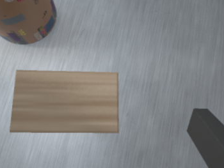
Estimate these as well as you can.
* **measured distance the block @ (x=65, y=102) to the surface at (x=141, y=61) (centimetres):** 7.4
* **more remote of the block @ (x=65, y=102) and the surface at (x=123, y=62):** surface at (x=123, y=62)
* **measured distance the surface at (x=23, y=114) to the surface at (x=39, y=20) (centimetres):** 6.4
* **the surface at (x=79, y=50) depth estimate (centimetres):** 14.2
